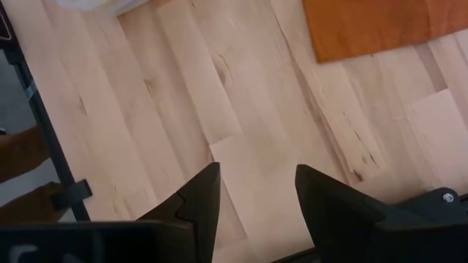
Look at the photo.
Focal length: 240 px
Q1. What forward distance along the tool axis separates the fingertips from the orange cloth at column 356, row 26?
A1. Still 201 millimetres.

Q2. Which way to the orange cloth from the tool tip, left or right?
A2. Easy: right.

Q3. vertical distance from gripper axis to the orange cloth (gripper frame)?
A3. Move 76 millimetres up.

